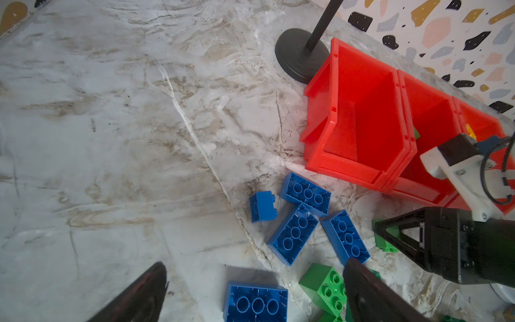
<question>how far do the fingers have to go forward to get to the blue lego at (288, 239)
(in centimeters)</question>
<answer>Something like 9.6 cm.</answer>
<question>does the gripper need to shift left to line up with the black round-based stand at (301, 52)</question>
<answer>no</answer>
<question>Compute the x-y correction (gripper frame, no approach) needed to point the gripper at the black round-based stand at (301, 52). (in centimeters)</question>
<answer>It's 9.0 cm to the right and 11.8 cm up in the gripper's frame.</answer>
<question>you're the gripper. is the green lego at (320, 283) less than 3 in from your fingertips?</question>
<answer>no</answer>
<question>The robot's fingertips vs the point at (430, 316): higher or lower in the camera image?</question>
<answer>The robot's fingertips are higher in the camera image.</answer>
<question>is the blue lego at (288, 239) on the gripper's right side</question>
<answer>yes</answer>
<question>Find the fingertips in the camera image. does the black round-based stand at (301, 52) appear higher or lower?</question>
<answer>In the camera image, the black round-based stand at (301, 52) appears higher than the fingertips.</answer>
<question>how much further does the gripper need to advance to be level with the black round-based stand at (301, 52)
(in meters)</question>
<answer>About 0.317 m along the axis.</answer>
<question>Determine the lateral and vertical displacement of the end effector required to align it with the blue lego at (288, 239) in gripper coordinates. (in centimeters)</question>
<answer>To center the blue lego at (288, 239) on the tool axis, the gripper moves 4.3 cm to the right and 7.9 cm down.</answer>
